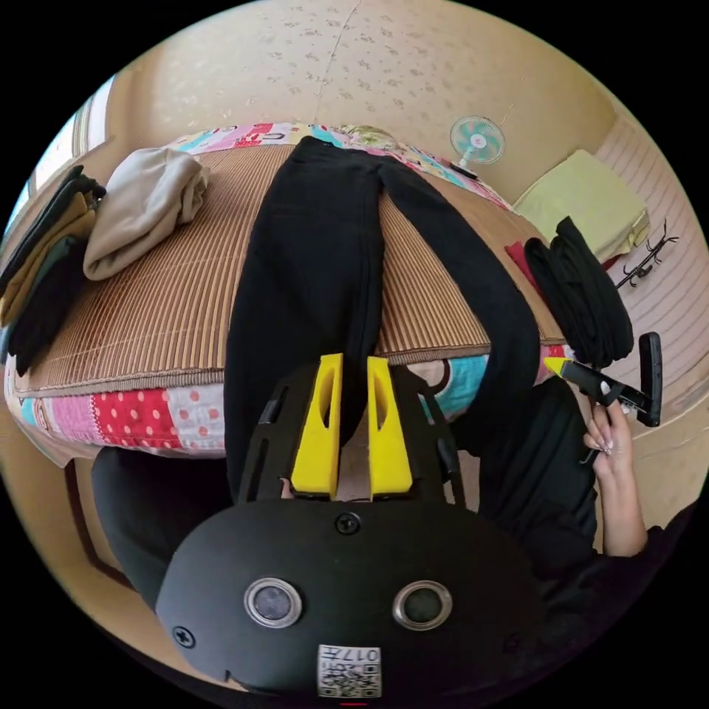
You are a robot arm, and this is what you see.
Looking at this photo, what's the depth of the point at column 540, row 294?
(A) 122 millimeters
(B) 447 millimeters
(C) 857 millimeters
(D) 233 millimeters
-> (B) 447 millimeters
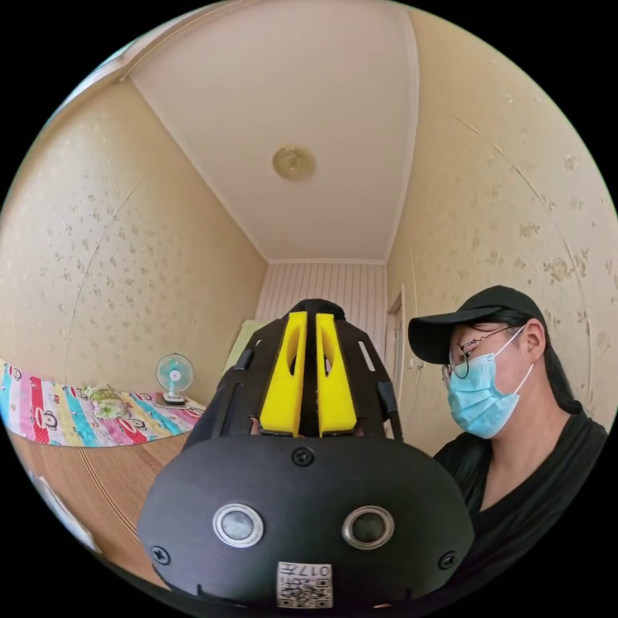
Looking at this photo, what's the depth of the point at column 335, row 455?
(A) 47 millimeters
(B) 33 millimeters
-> (A) 47 millimeters
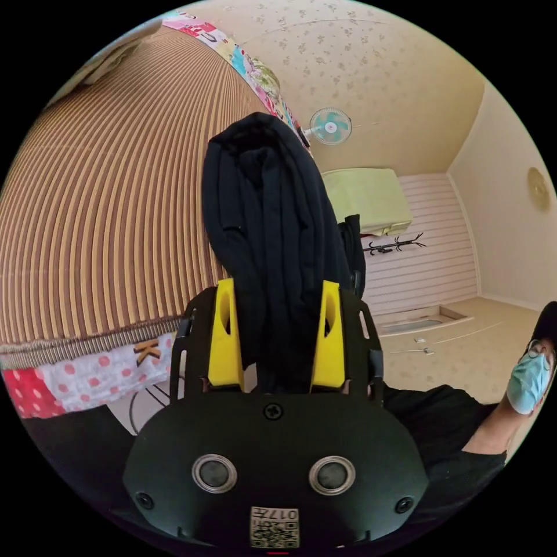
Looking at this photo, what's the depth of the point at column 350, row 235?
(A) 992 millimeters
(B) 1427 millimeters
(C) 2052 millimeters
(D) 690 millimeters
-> (D) 690 millimeters
